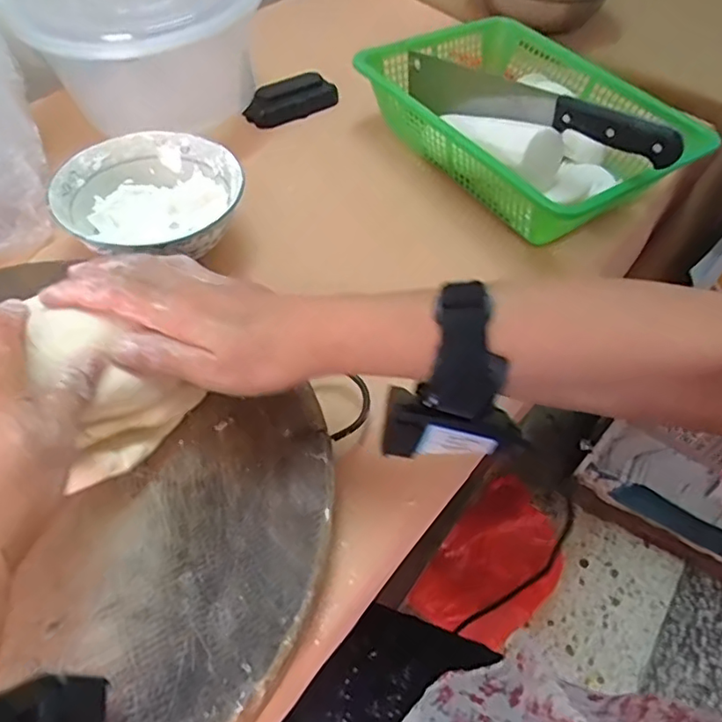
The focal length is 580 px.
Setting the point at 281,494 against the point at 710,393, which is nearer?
the point at 710,393

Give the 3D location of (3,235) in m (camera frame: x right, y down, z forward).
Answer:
(-0.292, -0.103, 0.471)

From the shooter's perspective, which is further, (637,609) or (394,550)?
(637,609)

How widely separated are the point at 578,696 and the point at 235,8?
672 mm

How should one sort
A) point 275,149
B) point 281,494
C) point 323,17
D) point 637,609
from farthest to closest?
1. point 637,609
2. point 323,17
3. point 275,149
4. point 281,494

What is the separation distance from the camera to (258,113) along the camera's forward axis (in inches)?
24.81

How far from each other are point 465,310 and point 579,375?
0.199 ft

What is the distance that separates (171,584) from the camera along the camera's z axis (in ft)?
0.981

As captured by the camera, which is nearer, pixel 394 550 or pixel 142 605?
pixel 142 605

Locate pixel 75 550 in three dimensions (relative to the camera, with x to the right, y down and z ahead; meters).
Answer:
(-0.150, 0.099, 0.305)

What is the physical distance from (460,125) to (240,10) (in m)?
0.242

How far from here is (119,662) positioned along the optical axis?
0.903 ft

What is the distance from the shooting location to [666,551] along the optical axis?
1.107 metres

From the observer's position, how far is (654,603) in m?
1.050

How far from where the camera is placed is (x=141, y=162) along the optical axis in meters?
0.508

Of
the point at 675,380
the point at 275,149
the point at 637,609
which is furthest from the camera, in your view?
the point at 637,609

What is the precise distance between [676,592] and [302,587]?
3.349 ft

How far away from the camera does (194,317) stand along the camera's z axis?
0.962 feet

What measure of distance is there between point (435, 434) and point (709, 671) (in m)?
0.982

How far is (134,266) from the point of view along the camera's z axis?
322 millimetres

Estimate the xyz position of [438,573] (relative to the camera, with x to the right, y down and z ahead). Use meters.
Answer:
(0.138, 0.378, 1.035)

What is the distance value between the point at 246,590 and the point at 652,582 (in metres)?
1.019

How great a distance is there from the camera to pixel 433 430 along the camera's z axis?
1.056ft
